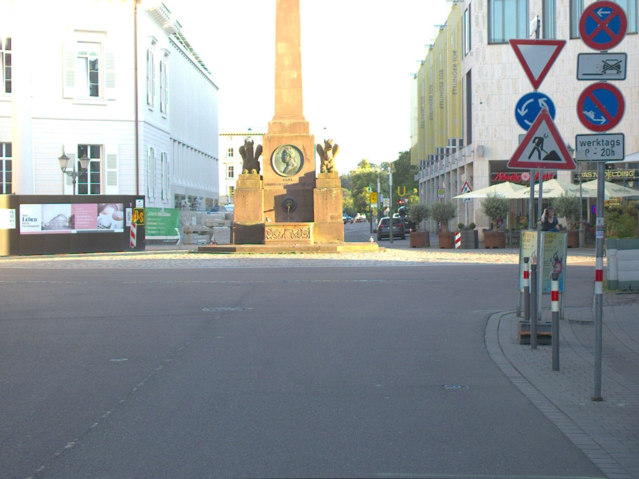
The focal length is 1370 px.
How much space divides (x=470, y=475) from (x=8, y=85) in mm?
62192

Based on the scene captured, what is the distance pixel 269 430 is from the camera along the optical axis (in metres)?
9.93

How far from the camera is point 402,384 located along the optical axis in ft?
41.3

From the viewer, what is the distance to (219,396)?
11588 mm

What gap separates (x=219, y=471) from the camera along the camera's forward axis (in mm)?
8349

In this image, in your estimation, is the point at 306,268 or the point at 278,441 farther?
the point at 306,268

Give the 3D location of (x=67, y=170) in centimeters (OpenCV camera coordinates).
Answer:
(-1279, -347, 6973)

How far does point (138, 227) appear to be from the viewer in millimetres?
60948

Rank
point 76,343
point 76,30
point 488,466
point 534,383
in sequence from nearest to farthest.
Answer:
point 488,466 < point 534,383 < point 76,343 < point 76,30

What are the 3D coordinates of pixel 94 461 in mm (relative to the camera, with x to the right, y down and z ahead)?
(-1401, 1377, 8560)

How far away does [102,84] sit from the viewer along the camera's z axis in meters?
71.0

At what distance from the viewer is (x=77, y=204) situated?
194ft

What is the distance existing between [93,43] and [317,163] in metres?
28.5

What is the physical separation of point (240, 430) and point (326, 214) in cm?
3545

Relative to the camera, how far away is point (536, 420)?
10371 millimetres

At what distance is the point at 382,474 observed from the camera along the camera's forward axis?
27.0 feet

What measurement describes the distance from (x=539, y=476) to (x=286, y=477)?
1.53 m

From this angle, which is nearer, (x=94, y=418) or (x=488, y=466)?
(x=488, y=466)

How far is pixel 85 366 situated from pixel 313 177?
104ft

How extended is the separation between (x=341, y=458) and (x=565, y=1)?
208 feet

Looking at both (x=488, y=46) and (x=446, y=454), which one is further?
(x=488, y=46)

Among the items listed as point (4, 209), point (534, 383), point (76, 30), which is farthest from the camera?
point (76, 30)

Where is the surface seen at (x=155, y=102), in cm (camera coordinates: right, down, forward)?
(-859, -717, 7202)
